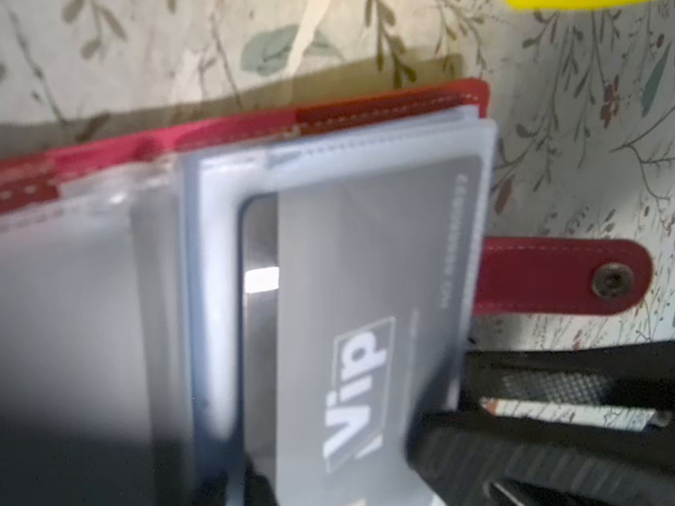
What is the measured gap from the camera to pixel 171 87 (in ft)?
0.23

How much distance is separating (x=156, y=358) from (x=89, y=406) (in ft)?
0.03

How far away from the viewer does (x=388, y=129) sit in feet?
0.29

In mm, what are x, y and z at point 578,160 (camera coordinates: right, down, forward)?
(83, -32, 206)

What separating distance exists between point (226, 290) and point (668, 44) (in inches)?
9.84

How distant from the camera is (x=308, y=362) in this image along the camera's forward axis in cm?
8.8

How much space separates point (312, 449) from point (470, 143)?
0.06m

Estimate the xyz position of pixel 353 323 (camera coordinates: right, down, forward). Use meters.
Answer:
(0.002, 0.011, 0.093)

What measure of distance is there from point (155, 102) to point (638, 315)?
342 millimetres

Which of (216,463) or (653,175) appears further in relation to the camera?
(653,175)

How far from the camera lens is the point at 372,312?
95 mm

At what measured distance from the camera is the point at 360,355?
9.6cm

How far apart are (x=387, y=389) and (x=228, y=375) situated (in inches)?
1.45

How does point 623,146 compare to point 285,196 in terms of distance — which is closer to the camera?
point 285,196

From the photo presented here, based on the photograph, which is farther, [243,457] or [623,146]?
[623,146]

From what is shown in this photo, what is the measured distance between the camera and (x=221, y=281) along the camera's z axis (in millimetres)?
72

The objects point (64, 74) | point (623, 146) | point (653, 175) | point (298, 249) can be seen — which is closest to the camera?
point (64, 74)

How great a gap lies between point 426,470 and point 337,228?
5.5 centimetres

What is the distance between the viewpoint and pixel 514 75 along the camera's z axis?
15.2 centimetres

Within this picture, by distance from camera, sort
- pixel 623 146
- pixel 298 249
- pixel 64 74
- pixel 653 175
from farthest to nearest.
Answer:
pixel 653 175
pixel 623 146
pixel 298 249
pixel 64 74

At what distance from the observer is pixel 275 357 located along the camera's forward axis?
0.08 m

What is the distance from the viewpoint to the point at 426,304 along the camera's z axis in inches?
4.13

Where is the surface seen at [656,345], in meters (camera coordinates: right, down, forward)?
(0.068, 0.018, 0.133)
